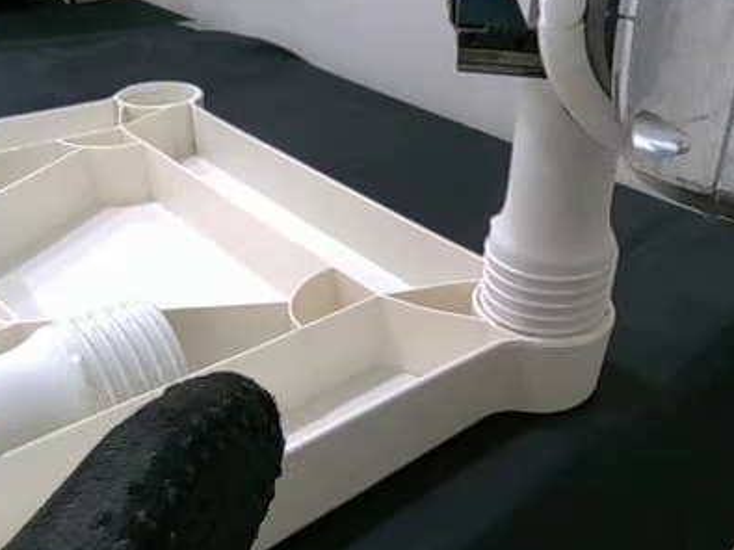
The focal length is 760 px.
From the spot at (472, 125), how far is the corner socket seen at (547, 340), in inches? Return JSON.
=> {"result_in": 15.1}
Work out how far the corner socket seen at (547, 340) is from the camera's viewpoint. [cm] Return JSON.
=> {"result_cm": 26.4}
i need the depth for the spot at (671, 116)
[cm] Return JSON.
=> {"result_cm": 11.5}
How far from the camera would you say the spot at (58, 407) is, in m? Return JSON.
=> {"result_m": 0.246}
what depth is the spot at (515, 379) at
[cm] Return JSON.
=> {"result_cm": 27.1}
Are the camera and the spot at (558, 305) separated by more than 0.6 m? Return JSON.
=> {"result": false}
